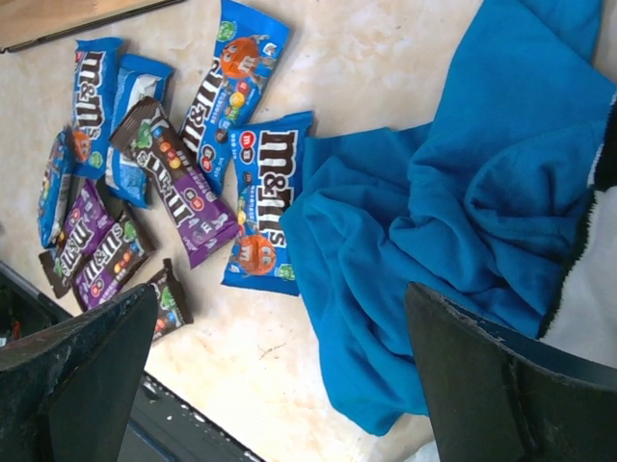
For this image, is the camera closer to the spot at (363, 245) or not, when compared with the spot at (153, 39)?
yes

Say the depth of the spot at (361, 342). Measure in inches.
around 9.1 inches

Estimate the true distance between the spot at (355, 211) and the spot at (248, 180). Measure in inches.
around 4.3 inches

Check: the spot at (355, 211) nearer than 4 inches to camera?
no

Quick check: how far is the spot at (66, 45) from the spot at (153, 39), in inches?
around 5.3 inches

